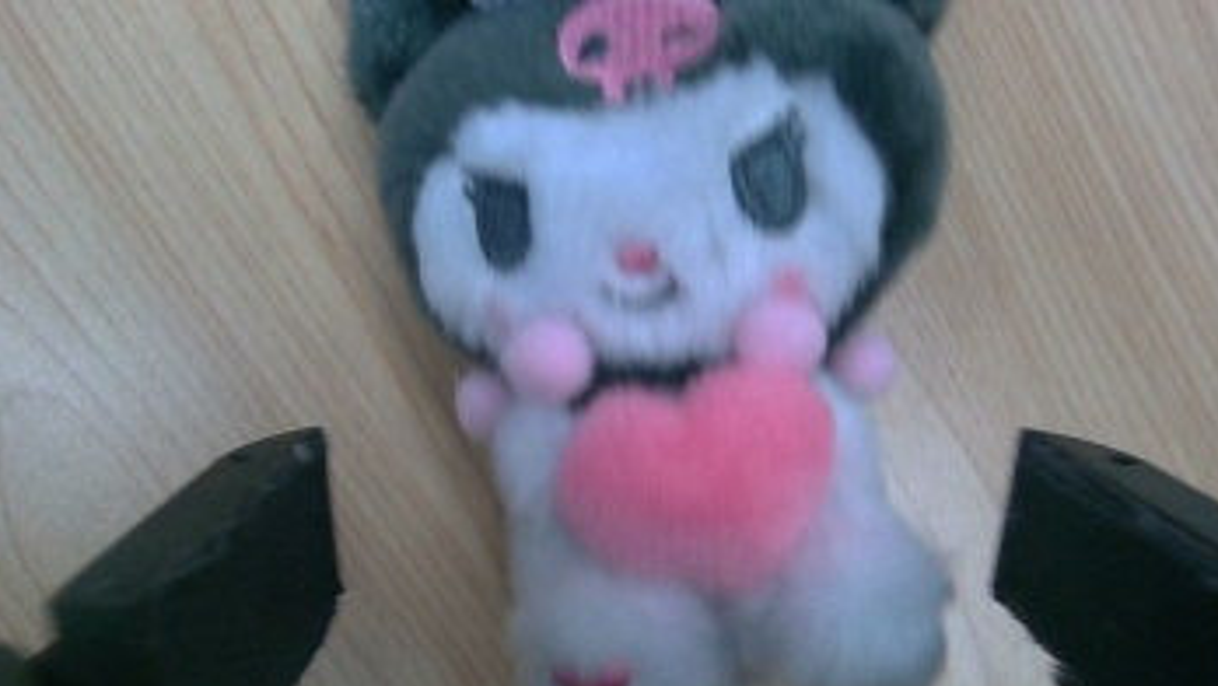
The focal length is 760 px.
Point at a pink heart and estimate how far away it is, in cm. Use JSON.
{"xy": [694, 474], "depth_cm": 8.0}
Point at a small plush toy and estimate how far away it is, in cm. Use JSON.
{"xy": [663, 159], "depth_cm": 8.9}
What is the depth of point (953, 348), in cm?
13.6
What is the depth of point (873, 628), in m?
0.08
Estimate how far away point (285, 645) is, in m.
0.08
